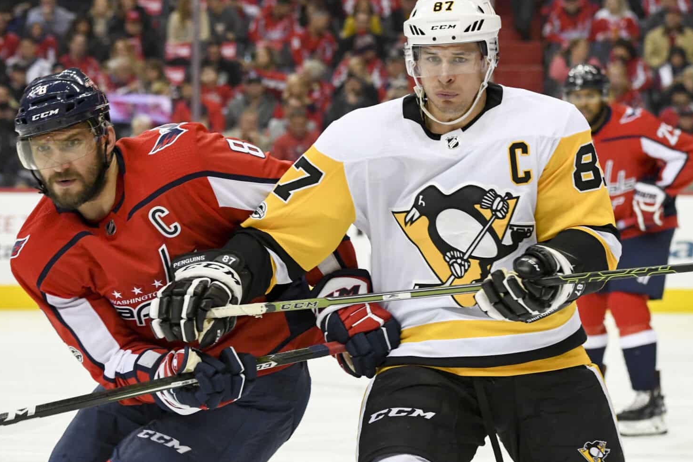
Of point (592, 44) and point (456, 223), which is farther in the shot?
point (592, 44)

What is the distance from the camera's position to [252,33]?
18028 mm

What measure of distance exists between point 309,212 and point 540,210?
0.43 meters

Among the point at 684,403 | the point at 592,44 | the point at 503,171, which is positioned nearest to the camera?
the point at 503,171

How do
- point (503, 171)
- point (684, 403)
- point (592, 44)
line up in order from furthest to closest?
point (592, 44) > point (684, 403) > point (503, 171)

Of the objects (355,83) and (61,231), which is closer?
(61,231)

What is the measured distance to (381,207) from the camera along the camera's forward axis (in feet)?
17.1

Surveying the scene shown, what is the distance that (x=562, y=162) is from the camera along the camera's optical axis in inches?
201

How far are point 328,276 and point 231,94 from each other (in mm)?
12382

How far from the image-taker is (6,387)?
1225cm

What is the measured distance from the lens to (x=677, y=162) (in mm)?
10795

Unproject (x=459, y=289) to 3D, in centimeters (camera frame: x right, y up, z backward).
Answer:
(20, -10, -497)

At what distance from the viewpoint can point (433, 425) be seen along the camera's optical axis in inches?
192

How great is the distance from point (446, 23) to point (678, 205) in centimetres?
1269

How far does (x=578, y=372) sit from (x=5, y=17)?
13.3m

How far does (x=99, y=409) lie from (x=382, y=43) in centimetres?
1233

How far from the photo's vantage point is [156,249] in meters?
5.46

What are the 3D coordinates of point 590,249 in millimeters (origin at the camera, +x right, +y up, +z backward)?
(435, -32, -5002)

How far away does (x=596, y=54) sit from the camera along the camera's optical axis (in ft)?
58.2

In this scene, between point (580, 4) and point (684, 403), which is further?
point (580, 4)

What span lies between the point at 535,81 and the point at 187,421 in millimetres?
12331

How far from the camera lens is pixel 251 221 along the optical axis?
5.31 m

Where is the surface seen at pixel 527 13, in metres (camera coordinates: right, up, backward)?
(1.16, 1.38, -17.92)
